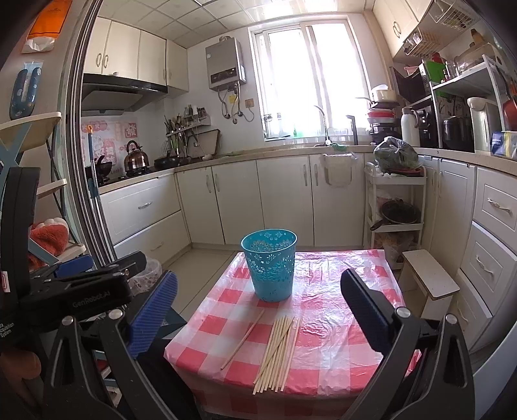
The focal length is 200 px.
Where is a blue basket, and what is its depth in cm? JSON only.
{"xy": [270, 260], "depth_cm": 42.8}
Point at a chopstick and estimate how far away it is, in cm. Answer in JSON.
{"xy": [259, 317], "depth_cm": 43.1}
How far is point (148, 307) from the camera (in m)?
0.078
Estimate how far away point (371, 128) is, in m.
1.487
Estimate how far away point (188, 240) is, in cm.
179.9
